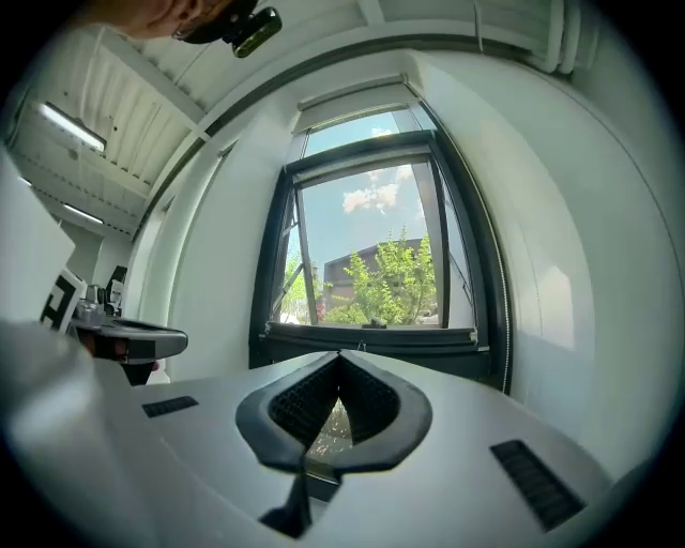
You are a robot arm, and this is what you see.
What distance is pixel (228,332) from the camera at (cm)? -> Approx. 43.0 centimetres.
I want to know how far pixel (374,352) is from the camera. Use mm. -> Approx. 402 millimetres.
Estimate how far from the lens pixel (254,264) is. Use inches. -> Approx. 22.1 inches.
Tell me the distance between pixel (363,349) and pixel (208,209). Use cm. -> Approx. 61.4 centimetres.
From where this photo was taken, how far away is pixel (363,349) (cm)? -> Approx. 41.2 centimetres.
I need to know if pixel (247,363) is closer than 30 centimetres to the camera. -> No.
